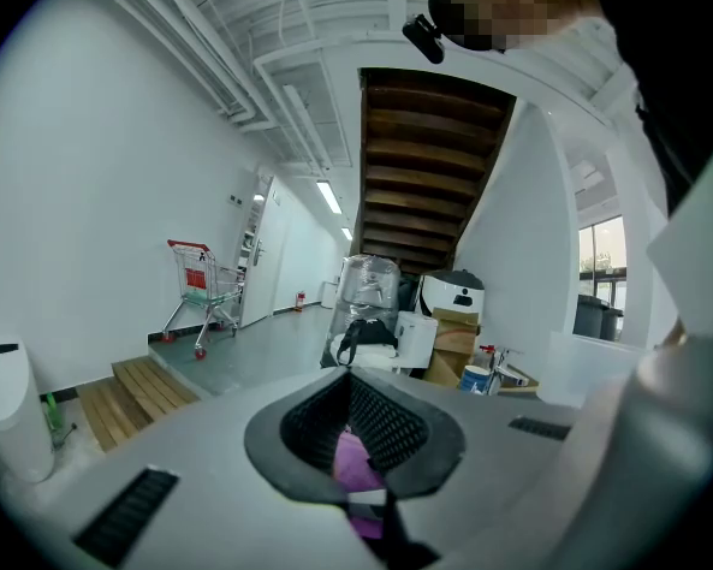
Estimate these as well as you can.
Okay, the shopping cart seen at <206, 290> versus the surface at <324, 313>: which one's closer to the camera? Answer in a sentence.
The shopping cart seen at <206, 290> is nearer.
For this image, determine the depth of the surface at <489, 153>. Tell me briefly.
Close to 1.23 metres.
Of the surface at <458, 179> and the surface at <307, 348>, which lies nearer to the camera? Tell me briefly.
The surface at <458, 179>, it seems.
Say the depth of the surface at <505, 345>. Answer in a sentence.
It's about 1.11 metres away.
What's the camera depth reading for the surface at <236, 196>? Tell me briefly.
Approximately 1.66 metres.
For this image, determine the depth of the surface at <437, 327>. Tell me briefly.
Depth: 1.13 metres.
